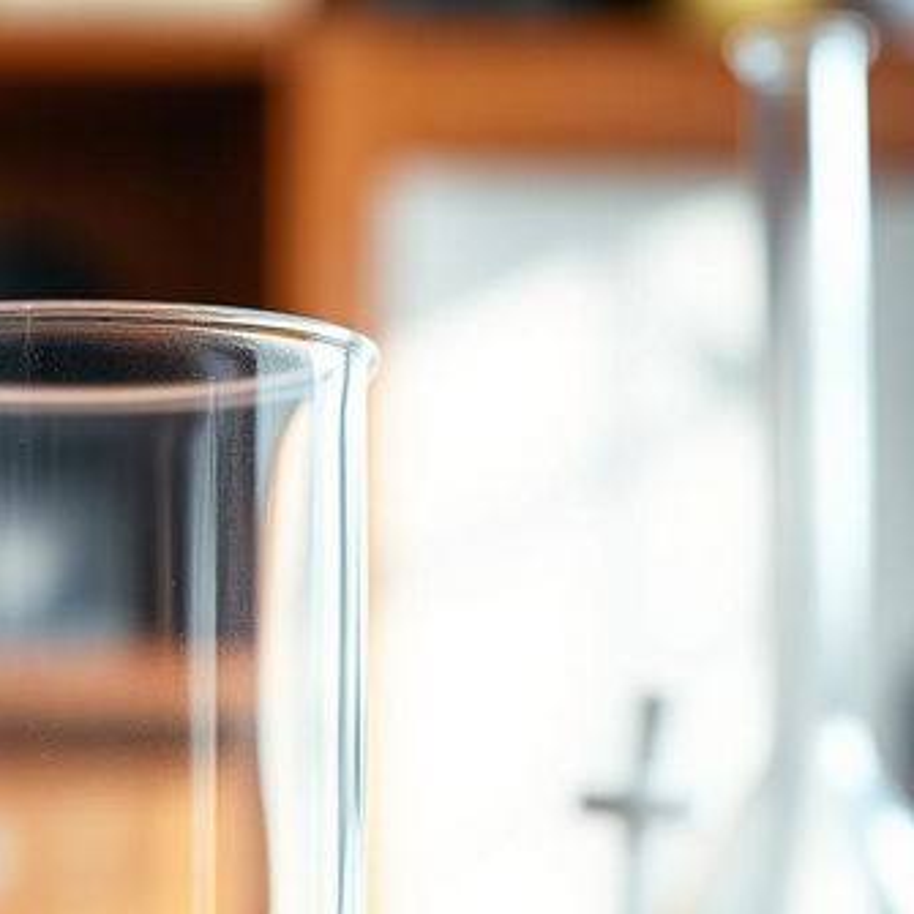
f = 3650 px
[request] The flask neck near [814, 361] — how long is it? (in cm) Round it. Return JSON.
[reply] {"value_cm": 13}
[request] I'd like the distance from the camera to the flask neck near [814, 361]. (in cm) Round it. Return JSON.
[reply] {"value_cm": 65}
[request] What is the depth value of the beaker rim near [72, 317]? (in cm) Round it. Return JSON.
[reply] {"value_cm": 38}
